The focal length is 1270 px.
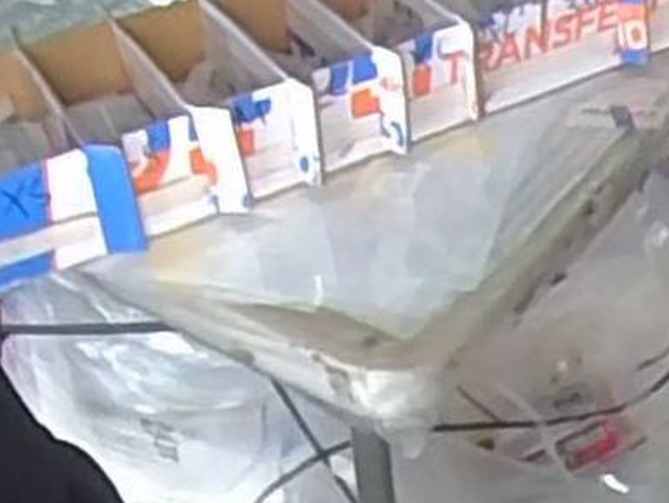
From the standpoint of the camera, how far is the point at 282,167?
2.808 ft

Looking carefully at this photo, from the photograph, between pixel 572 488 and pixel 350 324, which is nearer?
pixel 350 324

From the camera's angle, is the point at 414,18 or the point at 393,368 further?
the point at 414,18

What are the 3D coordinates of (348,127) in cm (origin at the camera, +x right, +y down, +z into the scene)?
(1.0, -8.3, 85.9)

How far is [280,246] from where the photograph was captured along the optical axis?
2.806 ft

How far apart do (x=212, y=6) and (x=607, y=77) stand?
292 millimetres

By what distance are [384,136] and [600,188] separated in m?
0.151

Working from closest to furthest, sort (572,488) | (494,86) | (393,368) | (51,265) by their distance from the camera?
(393,368) < (51,265) < (494,86) < (572,488)

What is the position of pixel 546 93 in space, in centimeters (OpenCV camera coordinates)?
(15.5, -11.6, 92.3)

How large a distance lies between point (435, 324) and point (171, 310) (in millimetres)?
174

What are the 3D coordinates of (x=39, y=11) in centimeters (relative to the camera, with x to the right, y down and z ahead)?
(-24.9, -20.3, 108.9)

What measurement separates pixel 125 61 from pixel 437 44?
22.3 cm

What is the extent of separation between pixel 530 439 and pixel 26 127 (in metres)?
0.534

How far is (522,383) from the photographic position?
124.1cm

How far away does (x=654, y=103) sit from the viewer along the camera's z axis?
34.79 inches

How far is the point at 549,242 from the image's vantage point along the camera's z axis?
796mm

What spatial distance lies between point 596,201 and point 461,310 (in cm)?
14.6

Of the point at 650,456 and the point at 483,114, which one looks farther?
the point at 650,456

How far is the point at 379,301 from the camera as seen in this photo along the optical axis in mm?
754

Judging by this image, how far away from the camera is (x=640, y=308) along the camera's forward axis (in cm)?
127.6

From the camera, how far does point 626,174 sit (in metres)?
0.869

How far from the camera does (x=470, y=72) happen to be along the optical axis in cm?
88.7

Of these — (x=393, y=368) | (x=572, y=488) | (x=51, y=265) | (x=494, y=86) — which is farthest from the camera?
(x=572, y=488)
